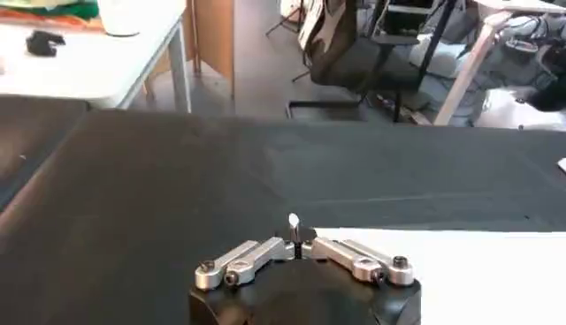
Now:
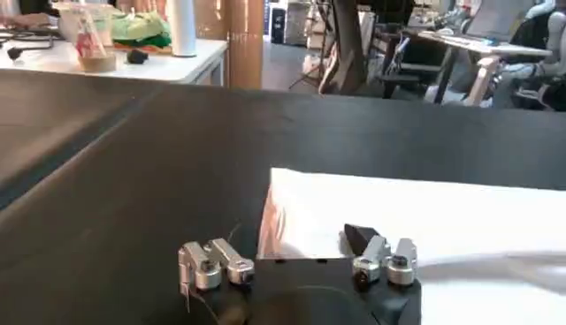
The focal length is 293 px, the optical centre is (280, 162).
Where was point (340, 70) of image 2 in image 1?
[327, 23]
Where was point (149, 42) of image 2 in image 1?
[66, 12]
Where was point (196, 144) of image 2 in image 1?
[120, 296]
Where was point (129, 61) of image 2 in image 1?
[32, 52]
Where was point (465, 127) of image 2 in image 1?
[529, 192]
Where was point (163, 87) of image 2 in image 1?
[78, 119]
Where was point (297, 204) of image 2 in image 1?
out of view
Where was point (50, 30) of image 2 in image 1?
out of view
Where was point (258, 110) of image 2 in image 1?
[229, 173]
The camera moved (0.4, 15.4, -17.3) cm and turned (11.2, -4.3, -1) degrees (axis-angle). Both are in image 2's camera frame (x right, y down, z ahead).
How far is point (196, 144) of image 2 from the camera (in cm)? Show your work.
In image 1: (120, 296)
Lens distortion: small
Without the rotation = (120, 296) rotated by (-11.2, 4.3, 1) degrees = (128, 363)
Disparity in y = 363 - 144 = 219 px
Pixels from centre = 363 - 162 = 201 px
Depth = (focal length × move down - pixels from centre × move ahead) / disparity = (293 × 15.4 - 201 × (-17.3)) / 219 = (4512.2 - (-3477.3)) / 219 = 7989.5 / 219 = 36.5 cm
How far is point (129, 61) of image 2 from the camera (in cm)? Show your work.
In image 1: (32, 52)
Lens distortion: small
Without the rotation = (32, 52) rotated by (-11.2, 4.3, 1) degrees = (80, 114)
Disparity in y = 114 - 61 = 53 px
Pixels from centre = 114 - 162 = -48 px
Depth = (focal length × move down - pixels from centre × move ahead) / disparity = (293 × 15.4 - (-48) × (-17.3)) / 53 = (4512.2 - 830.4) / 53 = 3681.8 / 53 = 69.5 cm
